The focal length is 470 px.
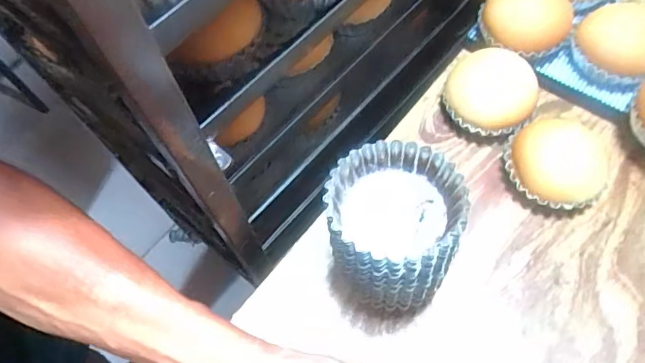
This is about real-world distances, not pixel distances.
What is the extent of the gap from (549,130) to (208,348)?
377 millimetres

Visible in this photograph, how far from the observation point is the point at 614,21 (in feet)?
1.64

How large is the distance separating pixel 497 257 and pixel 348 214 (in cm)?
15.5

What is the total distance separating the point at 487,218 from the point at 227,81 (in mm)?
289

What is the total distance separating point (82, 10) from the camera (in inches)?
7.63

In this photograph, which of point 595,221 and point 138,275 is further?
point 595,221

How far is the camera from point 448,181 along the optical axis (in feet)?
1.14

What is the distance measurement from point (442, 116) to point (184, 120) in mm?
338

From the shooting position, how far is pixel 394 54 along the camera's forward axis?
0.57m

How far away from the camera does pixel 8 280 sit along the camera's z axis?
283mm

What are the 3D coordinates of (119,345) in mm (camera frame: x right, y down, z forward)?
(-131, 106, 302)

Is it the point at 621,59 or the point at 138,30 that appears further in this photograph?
the point at 621,59

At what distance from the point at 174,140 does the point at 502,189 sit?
1.134ft

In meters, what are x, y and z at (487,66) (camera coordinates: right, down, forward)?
(0.176, -0.123, 0.498)

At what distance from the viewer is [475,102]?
0.49 meters

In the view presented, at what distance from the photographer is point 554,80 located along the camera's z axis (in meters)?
0.53

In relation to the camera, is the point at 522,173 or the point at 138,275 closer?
the point at 138,275

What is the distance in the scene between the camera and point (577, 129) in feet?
1.54

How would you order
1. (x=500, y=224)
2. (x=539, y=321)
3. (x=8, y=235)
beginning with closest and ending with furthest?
(x=8, y=235) → (x=539, y=321) → (x=500, y=224)

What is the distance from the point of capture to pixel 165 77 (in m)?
0.26

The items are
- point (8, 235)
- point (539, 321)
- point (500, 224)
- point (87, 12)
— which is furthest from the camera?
point (500, 224)

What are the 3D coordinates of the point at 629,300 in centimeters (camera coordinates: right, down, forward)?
(28.3, 11.0, 43.2)
